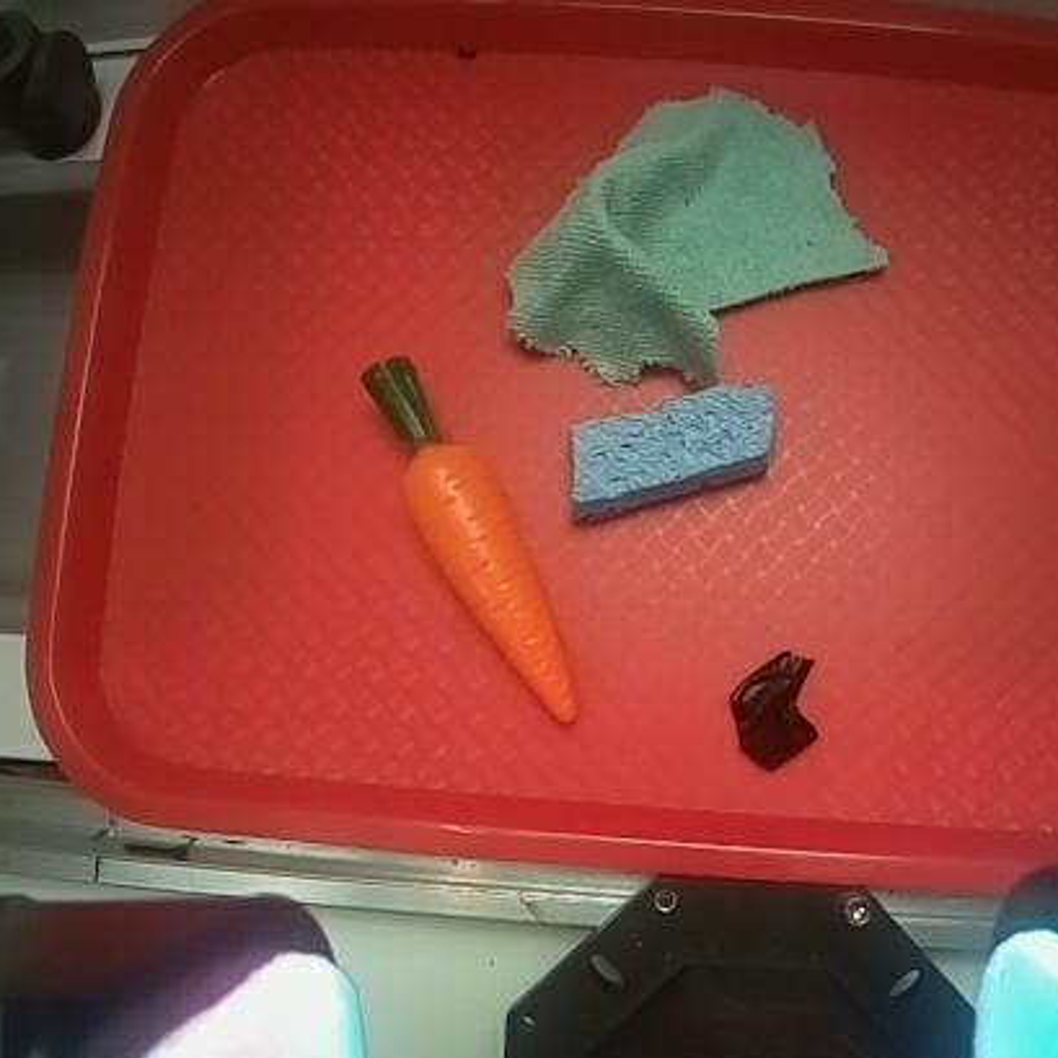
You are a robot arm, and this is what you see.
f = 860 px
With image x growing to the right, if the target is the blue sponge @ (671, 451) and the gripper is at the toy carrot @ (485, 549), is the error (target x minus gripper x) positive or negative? Positive
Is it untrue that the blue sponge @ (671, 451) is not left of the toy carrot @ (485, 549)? No
